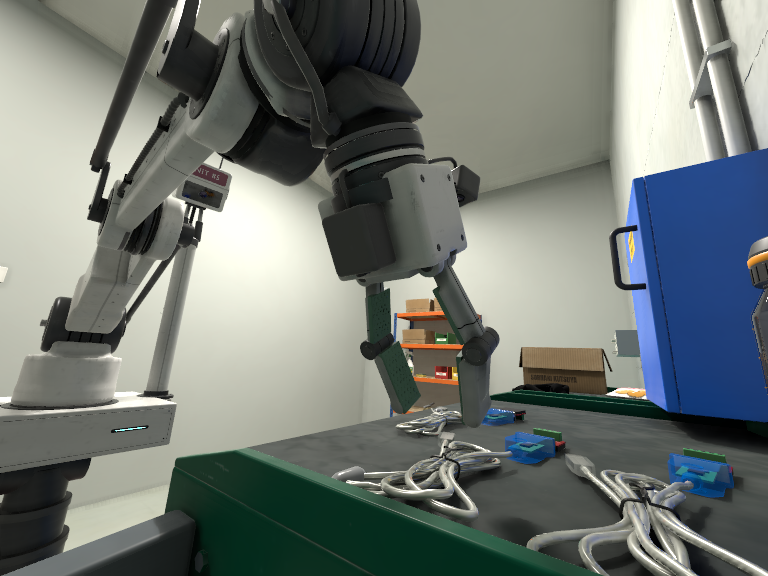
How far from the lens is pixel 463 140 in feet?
9.470

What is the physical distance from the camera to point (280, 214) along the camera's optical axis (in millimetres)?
3250

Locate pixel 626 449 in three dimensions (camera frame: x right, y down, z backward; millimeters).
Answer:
(259, 172, -328)

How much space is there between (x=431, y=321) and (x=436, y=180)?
3651 mm

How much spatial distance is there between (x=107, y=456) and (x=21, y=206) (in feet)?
5.226

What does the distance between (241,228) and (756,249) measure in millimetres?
3136

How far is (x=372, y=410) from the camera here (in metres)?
3.959

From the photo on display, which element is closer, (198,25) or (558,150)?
(198,25)

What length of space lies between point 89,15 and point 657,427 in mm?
3374

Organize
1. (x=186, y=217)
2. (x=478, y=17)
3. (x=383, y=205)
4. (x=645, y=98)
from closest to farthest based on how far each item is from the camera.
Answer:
(x=383, y=205)
(x=186, y=217)
(x=645, y=98)
(x=478, y=17)

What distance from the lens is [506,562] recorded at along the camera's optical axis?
9.7 cm

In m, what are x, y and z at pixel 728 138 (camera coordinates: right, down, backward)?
(0.567, -0.246, -0.506)

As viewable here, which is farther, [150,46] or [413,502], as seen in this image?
[150,46]

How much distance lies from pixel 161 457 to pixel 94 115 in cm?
240.8

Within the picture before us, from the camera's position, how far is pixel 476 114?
2.579 metres

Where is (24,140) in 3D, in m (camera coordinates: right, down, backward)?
(-2.103, -0.863, -1.798)

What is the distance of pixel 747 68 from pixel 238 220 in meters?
3.065

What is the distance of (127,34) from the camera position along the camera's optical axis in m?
2.073

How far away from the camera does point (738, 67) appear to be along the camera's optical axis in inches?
19.94

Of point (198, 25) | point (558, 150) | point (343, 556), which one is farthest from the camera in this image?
point (558, 150)

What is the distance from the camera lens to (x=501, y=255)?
344.0 cm

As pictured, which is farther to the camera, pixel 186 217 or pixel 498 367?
pixel 498 367

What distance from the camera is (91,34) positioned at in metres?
2.085
